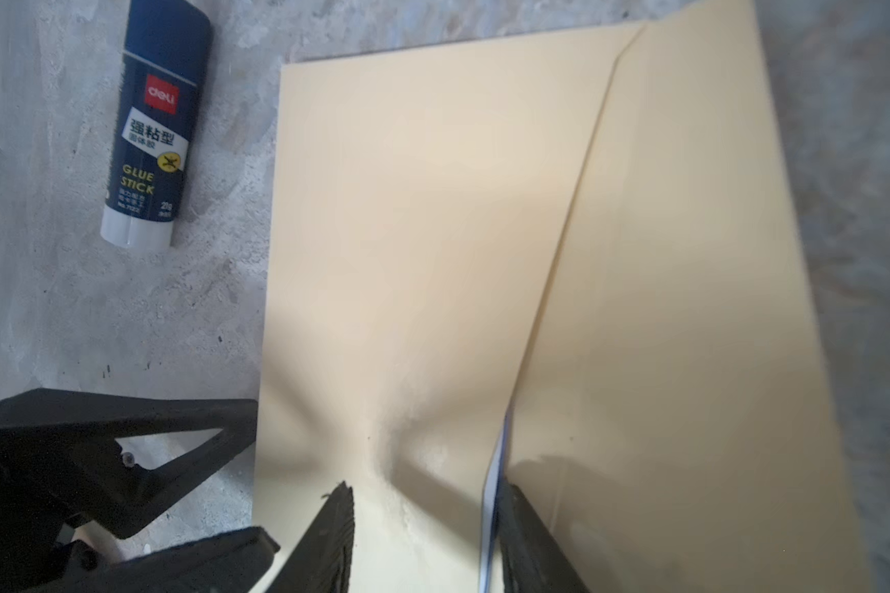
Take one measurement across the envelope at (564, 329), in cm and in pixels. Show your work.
Physical span ≈ 15.6 cm
Opposite edges: (261, 384), (807, 286)
Span in the image = √((807 − 261)² + (384 − 286)²) = 555 px
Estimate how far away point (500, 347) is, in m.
0.092
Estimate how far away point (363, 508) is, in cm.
11.6
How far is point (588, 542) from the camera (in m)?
0.085
